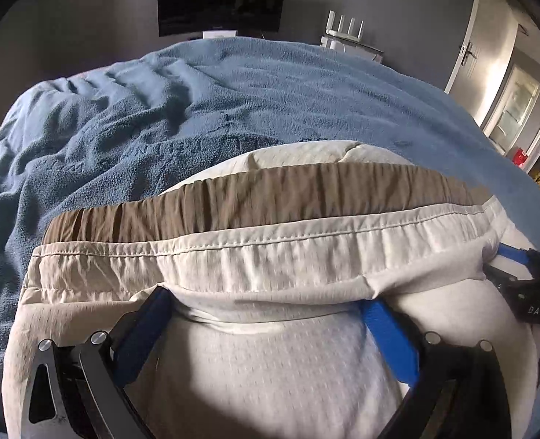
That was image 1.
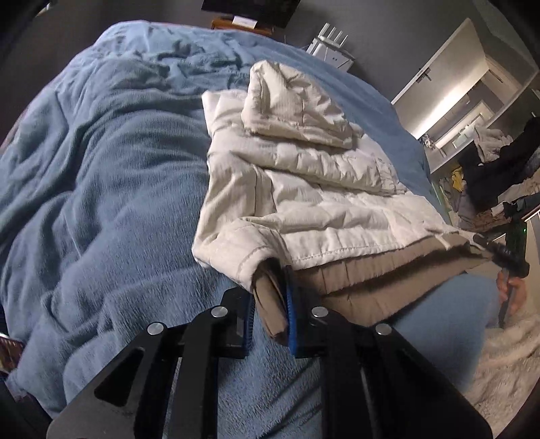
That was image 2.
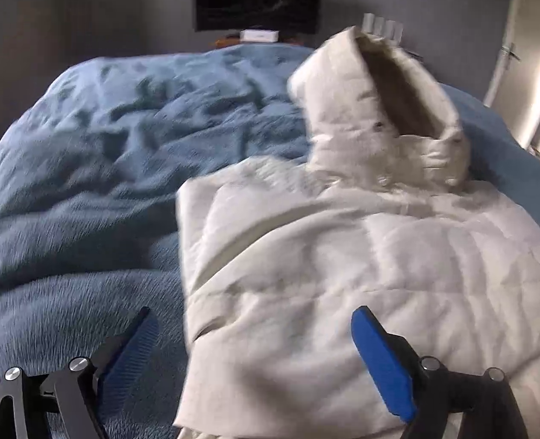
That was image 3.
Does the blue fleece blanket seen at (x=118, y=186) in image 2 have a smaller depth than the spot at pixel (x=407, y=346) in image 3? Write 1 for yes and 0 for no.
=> 0
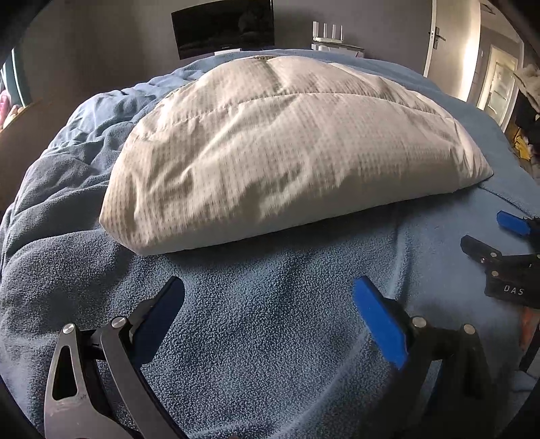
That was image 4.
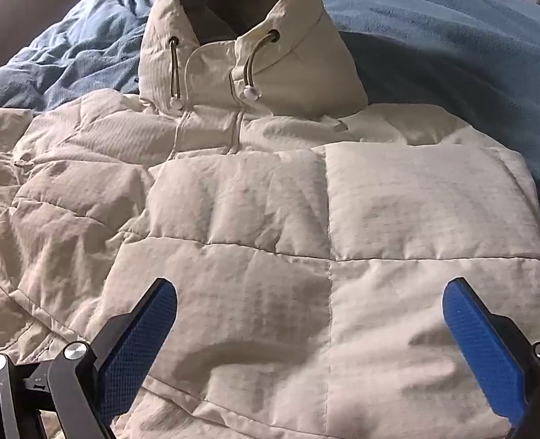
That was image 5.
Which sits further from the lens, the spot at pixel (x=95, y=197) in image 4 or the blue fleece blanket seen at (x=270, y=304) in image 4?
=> The spot at pixel (x=95, y=197) in image 4
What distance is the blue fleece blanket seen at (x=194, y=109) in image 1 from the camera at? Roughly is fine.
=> 0.26 m
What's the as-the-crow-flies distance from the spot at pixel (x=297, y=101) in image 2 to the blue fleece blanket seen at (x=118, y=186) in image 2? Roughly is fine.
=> 0.34 m
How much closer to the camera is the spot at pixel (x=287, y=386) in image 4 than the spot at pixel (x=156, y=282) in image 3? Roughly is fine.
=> 0.08 m
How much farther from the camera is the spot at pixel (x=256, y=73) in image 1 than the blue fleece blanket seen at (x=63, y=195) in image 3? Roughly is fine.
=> 0.12 m
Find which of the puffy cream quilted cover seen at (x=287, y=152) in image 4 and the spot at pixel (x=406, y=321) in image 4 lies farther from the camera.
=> The puffy cream quilted cover seen at (x=287, y=152) in image 4
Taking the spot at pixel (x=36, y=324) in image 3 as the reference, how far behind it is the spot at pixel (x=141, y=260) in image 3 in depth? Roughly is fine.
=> 0.09 m
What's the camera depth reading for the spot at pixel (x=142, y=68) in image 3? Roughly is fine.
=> 0.53 m
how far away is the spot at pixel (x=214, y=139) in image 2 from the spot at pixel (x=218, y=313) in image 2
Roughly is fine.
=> 0.29 m
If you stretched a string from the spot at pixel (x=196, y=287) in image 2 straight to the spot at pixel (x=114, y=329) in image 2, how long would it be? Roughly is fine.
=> 0.08 m
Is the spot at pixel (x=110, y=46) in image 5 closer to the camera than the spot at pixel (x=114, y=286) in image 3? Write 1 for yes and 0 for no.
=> 0
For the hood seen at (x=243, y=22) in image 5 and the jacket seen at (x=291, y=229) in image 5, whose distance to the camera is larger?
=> The hood
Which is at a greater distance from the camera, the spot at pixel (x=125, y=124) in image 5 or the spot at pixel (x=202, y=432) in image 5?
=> The spot at pixel (x=125, y=124) in image 5
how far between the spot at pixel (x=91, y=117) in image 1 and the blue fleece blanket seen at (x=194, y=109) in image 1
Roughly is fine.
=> 0.16 m
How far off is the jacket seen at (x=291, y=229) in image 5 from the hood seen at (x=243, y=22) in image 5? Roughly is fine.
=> 0.29 m
